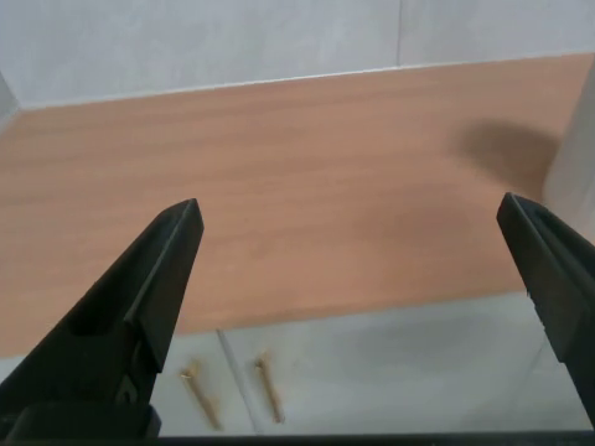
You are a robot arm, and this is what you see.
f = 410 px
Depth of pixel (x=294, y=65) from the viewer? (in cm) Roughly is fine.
83
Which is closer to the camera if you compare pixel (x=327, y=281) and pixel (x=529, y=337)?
pixel (x=327, y=281)
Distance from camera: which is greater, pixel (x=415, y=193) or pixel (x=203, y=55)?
pixel (x=203, y=55)
